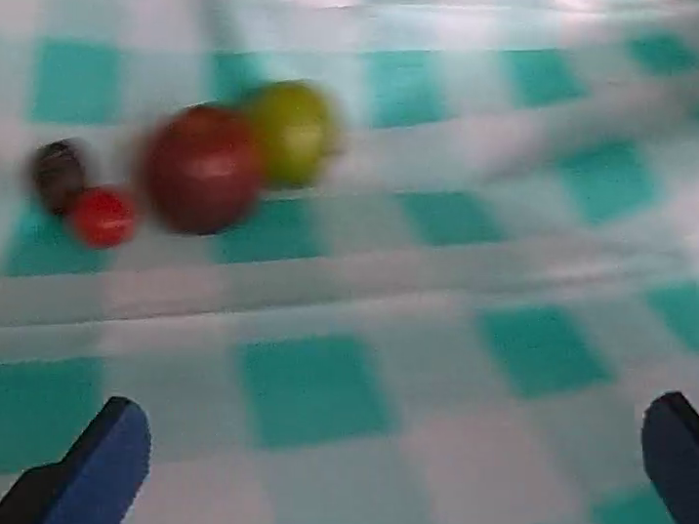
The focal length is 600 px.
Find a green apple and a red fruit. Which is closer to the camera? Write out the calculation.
Green apple: at (294, 122), depth ≈ 32.0 cm
Red fruit: at (202, 171), depth ≈ 27.9 cm
Comparison: 27.9 < 32.0
Answer: red fruit
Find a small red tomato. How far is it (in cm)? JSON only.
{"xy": [104, 215], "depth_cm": 26.6}
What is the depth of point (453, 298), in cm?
29.4
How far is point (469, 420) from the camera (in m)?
0.233
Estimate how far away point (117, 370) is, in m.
0.220
